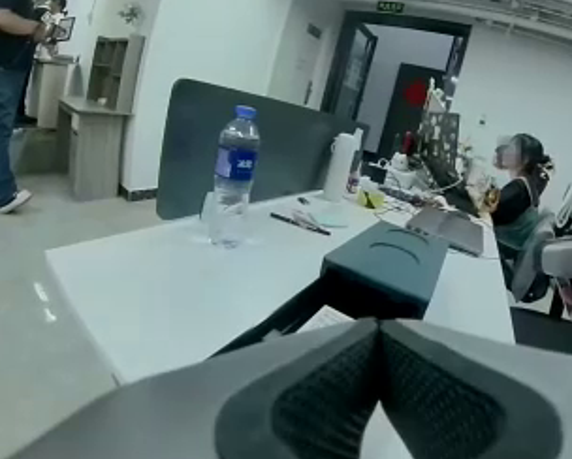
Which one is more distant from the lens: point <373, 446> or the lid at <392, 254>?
lid at <392, 254>
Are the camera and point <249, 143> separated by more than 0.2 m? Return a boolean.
True
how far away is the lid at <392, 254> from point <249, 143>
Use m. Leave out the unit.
0.279
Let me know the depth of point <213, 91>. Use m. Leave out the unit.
0.442
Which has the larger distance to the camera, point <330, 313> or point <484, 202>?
point <484, 202>
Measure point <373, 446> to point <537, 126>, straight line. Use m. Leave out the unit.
3.749
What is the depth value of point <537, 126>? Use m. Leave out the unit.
2.294
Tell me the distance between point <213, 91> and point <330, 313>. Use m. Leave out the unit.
0.378
